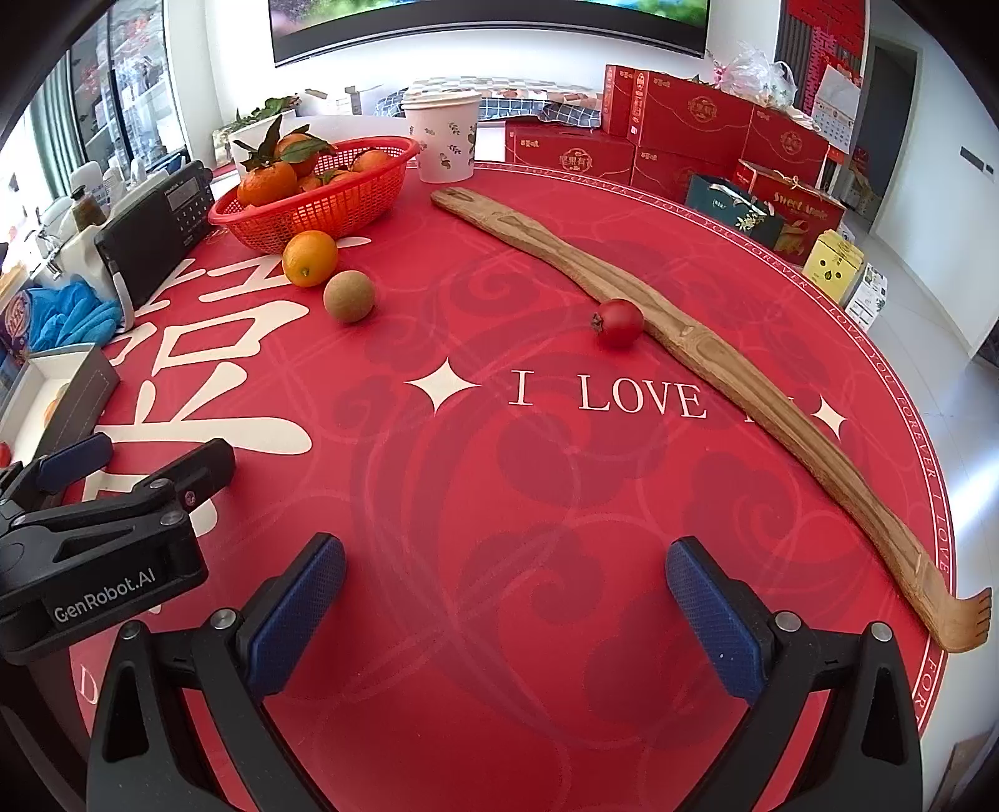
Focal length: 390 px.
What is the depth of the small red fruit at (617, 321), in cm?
16.5
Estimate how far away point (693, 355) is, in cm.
15.2
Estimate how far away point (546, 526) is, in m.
0.117
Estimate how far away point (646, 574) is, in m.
0.107
